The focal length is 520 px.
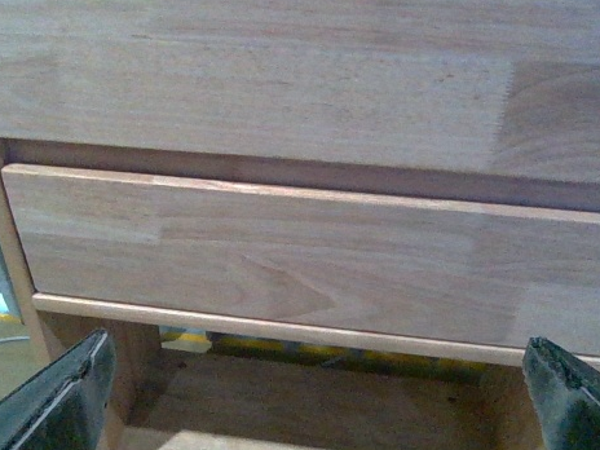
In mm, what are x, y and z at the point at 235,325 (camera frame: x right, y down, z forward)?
(-59, 91, 466)

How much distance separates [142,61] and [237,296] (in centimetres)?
20.9

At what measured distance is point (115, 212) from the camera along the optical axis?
0.423 m

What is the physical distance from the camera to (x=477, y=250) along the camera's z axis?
1.328ft

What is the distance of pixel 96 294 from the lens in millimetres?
472

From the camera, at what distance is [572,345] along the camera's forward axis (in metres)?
0.443

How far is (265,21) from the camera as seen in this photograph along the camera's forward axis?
13.24 inches

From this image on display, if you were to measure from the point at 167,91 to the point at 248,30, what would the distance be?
0.242ft

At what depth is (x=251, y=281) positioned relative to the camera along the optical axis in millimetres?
442

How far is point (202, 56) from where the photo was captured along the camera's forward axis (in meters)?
0.351

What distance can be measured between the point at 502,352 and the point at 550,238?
115 mm

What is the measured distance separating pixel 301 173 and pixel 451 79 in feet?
0.410

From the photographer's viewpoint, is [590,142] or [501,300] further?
[501,300]

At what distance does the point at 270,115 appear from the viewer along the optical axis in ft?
1.207

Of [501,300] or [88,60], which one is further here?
[501,300]

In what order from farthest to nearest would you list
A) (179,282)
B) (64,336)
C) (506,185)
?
1. (64,336)
2. (179,282)
3. (506,185)

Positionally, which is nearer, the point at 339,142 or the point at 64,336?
the point at 339,142

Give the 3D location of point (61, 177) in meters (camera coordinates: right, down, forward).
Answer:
(-0.195, -0.039, 0.411)

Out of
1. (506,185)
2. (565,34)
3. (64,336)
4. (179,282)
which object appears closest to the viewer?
(565,34)

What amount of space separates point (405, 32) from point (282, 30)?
0.255 feet

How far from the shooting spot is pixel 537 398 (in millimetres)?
100

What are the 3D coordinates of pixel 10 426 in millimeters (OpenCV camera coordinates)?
(-41, 28, 69)

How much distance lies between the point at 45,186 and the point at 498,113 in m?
0.351
